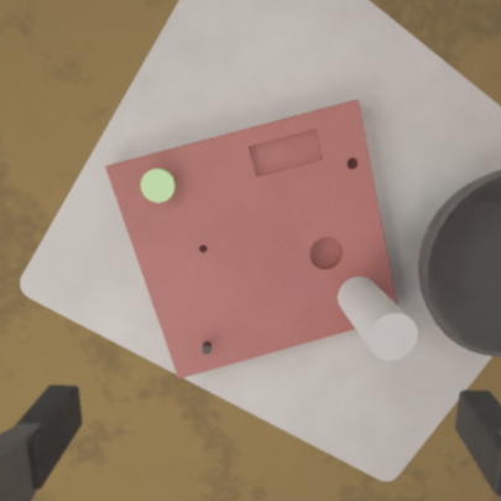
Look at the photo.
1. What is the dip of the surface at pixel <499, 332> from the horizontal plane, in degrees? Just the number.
66
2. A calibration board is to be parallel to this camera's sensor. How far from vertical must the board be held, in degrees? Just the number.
75
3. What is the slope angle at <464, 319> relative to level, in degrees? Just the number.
58
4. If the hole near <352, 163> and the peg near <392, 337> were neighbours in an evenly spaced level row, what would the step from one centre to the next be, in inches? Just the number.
3
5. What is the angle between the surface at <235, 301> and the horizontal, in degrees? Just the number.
0
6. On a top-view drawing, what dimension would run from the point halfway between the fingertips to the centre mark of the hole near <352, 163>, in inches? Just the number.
3
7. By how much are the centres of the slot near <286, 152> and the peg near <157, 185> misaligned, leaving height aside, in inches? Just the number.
3
